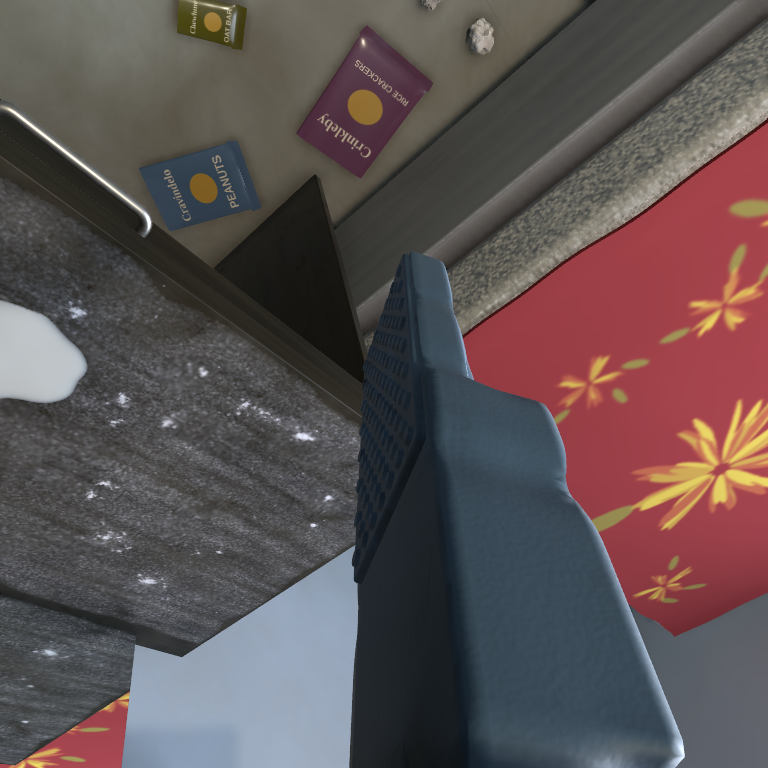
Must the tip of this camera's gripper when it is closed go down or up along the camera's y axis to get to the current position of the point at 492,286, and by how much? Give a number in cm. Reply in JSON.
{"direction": "up", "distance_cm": 11.8}

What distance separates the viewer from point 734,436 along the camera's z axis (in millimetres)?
1138

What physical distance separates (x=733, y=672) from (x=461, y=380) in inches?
79.96

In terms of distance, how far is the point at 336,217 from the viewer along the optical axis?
1210mm

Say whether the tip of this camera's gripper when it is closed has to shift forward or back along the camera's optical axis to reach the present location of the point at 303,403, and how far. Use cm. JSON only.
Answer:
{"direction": "forward", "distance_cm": 34.3}

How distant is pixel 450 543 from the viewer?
6.1 centimetres

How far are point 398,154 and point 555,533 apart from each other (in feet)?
3.84

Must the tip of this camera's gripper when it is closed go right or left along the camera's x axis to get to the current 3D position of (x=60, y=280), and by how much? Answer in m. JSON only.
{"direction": "left", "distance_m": 0.200}

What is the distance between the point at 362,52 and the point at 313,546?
0.81 metres

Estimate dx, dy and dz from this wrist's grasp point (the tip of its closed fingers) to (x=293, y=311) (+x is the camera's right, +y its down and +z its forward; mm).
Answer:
(-135, -91, 774)

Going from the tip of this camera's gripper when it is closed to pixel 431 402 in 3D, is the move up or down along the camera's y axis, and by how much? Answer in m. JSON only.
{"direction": "down", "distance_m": 0.020}

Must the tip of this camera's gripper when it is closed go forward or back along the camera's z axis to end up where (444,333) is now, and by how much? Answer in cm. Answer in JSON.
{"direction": "back", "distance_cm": 3.9}

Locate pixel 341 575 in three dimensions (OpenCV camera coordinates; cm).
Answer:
(-8.2, 36.7, 117.3)

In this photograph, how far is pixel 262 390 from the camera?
0.47m

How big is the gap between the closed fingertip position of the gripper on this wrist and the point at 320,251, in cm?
84.6

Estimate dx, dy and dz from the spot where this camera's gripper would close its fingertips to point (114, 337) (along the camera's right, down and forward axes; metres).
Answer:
(-0.181, -0.014, 0.270)

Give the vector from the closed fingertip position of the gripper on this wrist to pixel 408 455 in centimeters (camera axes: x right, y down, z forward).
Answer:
(0.4, 2.7, -6.2)

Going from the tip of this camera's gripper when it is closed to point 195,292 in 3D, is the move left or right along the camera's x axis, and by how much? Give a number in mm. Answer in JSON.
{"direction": "left", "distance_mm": 125}

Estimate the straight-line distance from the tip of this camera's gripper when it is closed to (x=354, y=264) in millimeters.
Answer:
928

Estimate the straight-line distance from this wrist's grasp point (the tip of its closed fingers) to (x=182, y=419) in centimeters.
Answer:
36.8
